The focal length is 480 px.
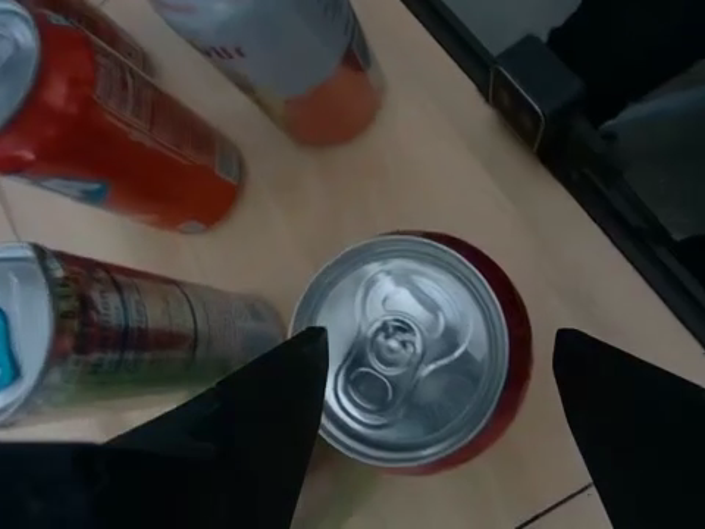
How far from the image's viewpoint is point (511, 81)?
236 mm

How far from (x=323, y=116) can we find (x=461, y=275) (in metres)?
0.15

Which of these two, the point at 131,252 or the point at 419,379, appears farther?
the point at 131,252

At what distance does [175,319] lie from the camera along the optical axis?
6.90 inches

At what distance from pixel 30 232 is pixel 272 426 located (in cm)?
39.6

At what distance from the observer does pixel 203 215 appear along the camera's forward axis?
260mm

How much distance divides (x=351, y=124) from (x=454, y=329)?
0.16 meters

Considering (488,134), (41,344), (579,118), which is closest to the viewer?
(41,344)

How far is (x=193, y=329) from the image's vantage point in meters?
0.18

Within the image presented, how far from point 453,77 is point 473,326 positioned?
237 millimetres

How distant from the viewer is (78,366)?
138 millimetres

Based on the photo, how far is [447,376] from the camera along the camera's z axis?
109mm

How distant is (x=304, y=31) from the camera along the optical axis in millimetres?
184

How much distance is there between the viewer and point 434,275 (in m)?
0.11

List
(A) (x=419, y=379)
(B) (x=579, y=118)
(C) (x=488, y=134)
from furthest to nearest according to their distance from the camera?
(C) (x=488, y=134), (B) (x=579, y=118), (A) (x=419, y=379)

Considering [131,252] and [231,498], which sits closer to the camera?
[231,498]

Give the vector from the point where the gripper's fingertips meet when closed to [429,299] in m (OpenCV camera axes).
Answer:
(-0.003, -0.012, 0.005)

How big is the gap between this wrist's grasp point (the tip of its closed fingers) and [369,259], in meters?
0.03

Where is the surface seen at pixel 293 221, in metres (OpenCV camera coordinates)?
(-0.032, -0.024, 0.270)

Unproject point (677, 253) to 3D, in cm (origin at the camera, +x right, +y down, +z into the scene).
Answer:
(17.7, -0.6, 24.0)

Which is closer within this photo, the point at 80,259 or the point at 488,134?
the point at 80,259

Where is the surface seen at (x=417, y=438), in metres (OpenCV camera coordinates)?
(0.015, 0.040, 0.108)

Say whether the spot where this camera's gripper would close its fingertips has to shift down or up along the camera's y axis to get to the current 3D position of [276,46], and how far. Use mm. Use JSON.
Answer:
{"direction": "up", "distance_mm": 102}

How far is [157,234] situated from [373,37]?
0.19 metres

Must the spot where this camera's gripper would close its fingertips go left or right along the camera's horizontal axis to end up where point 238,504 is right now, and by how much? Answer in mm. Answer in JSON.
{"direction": "left", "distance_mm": 37}

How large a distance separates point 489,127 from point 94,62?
0.21 meters

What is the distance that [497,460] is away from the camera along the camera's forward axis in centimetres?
21.6
